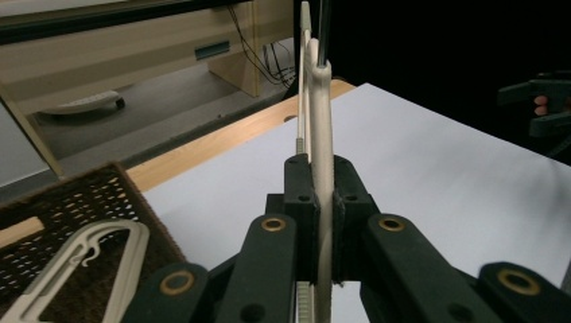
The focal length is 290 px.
Which has the lower depth value, the surface at [152, 198] or the surface at [54, 267]? Reply in plain English. Answer: Looking at the surface at [152, 198] and the surface at [54, 267], the camera sits closer to the surface at [54, 267].
If you stretched a string from the surface at [373, 147] straight to the surface at [42, 300], how long would it be? A rough figure will do. Reply in plain English. Answer: The 3D distance between the surface at [373, 147] and the surface at [42, 300] comes to 52 cm.
Compute the depth of the surface at [373, 147] in camera coordinates. A rough figure will do. Reply in plain English. Answer: The surface at [373, 147] has a depth from the camera of 57 cm.
Which is farther away in this picture, the surface at [28, 119] or the surface at [388, 112]? Reply in plain English. Answer: Between the surface at [28, 119] and the surface at [388, 112], the greater distance from the camera belongs to the surface at [28, 119].
am i right that the surface at [14, 152] is further from camera than the surface at [42, 300]
(Y/N) Answer: Y
The surface at [152, 198] to the surface at [54, 267], how far? A rough figure will do. Reply in plain English. Answer: The actual distance between the surface at [152, 198] and the surface at [54, 267] is close to 17 cm.
